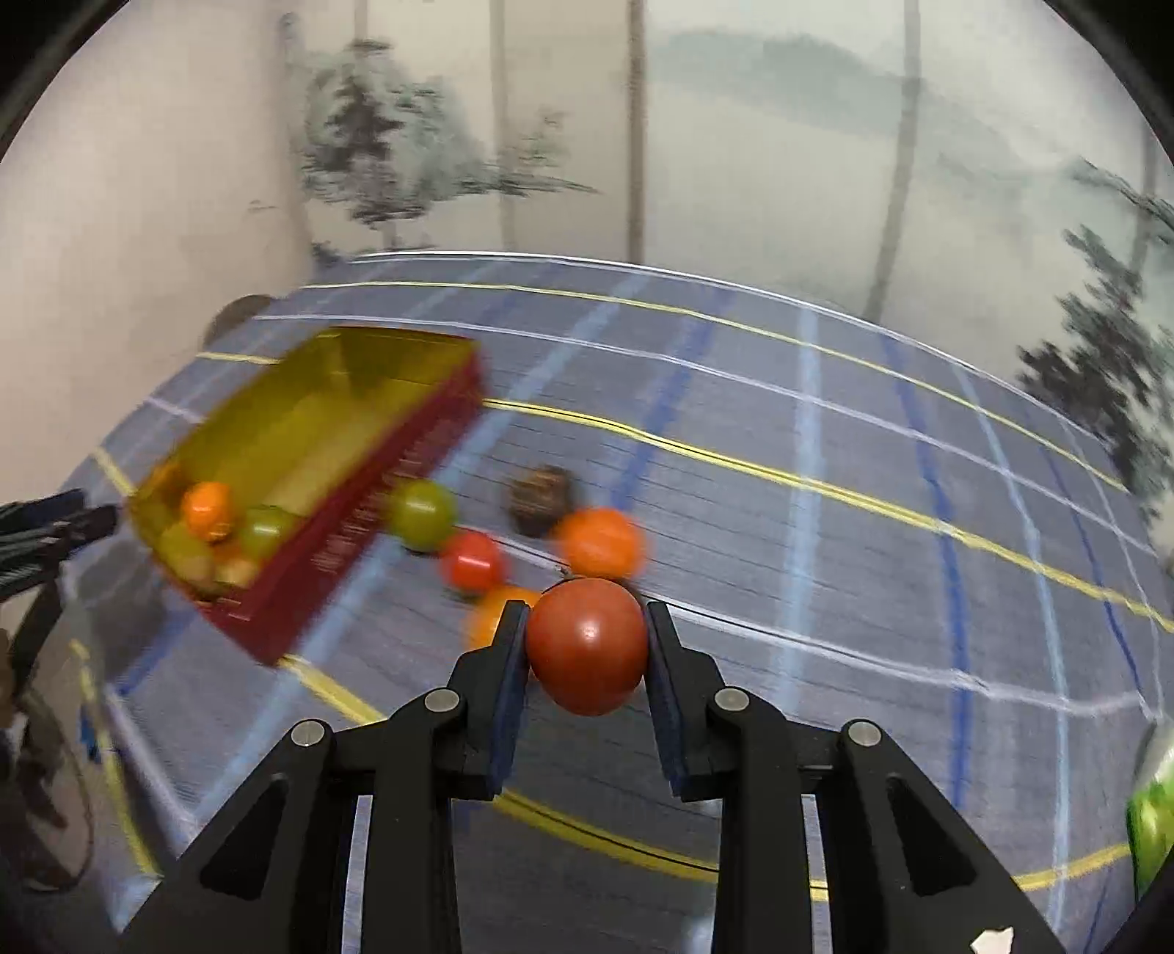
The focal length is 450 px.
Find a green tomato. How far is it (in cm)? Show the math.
Position in the image: (422, 508)
Opposite edges: (402, 542), (440, 485)
Span in pixels = √((440 - 402)² + (542 - 485)²) = 69 px
Physical span ≈ 3.4 cm
Distance = focal length × physical span / span in pixels = 450 × 3.4 / 69 = 22.2 cm
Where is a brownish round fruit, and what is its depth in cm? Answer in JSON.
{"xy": [585, 630], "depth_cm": 9.8}
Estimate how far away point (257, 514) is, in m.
0.200
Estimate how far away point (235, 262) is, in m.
1.154
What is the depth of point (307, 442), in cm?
29.3
